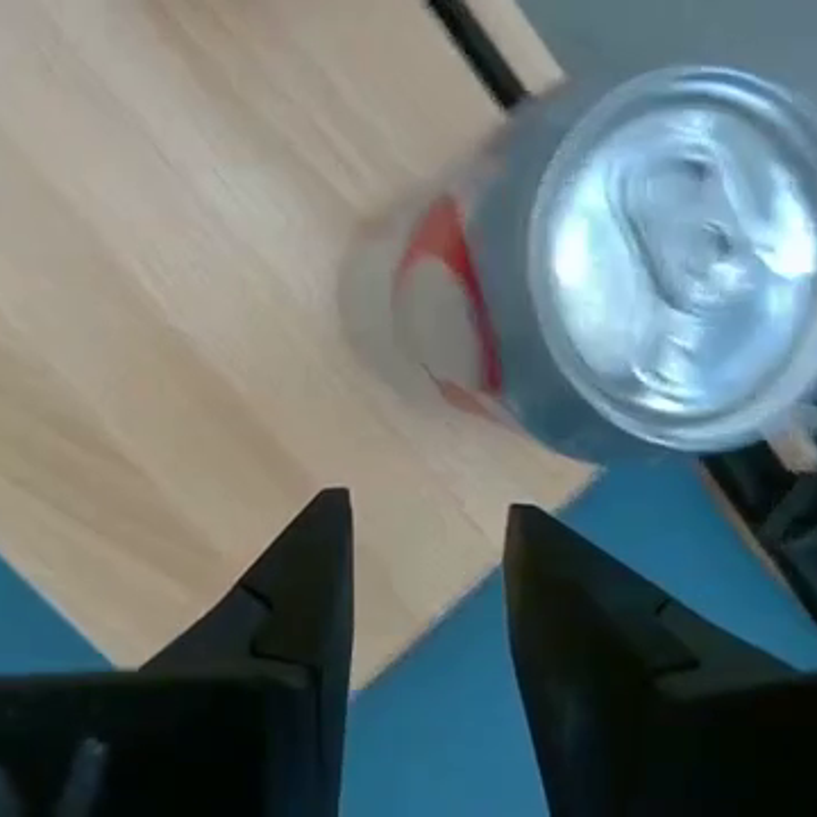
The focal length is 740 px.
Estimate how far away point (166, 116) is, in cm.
20.0
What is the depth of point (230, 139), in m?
0.204
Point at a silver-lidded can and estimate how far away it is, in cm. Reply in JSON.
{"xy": [625, 291], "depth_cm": 11.2}
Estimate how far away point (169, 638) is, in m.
0.218
